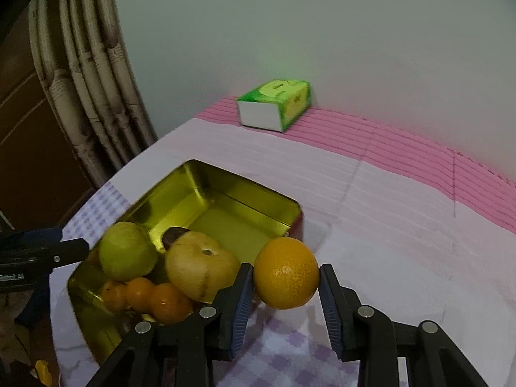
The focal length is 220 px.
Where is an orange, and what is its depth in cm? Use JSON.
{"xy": [285, 268], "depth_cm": 10.3}
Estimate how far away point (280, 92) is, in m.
0.36
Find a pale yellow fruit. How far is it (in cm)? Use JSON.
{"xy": [199, 267], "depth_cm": 15.5}
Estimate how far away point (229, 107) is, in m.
0.49
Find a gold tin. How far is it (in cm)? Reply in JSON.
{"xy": [201, 197], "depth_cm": 28.3}
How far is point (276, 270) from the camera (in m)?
0.10
